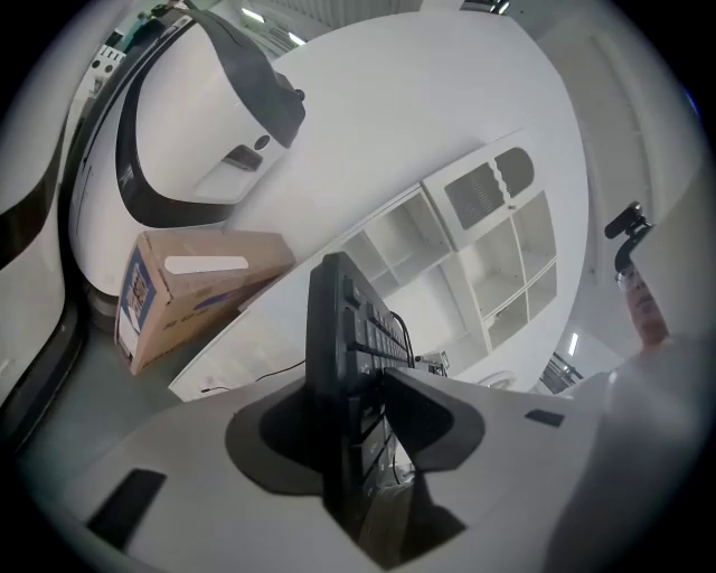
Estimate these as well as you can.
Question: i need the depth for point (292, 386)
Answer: 7.5 centimeters, roughly.

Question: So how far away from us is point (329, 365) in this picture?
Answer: I'd say 7.8 centimeters.

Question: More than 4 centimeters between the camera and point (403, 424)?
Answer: Yes

